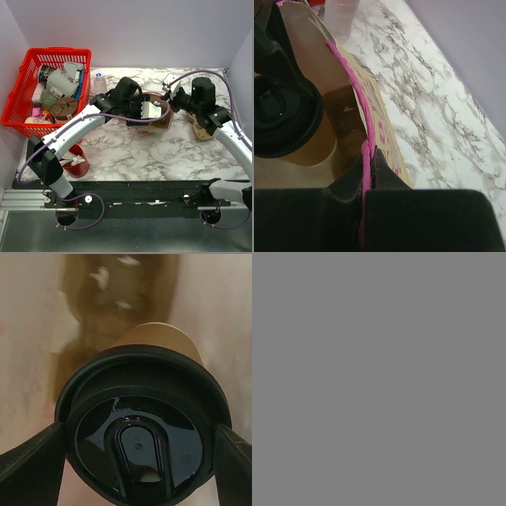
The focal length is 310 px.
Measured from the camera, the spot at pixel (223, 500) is 123 mm away.
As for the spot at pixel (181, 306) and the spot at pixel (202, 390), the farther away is the spot at pixel (181, 306).
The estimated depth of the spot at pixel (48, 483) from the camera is 120 mm.
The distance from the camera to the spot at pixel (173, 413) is 133 mm.
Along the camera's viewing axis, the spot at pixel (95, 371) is 142 mm out.
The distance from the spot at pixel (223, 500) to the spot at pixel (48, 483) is 70 mm.
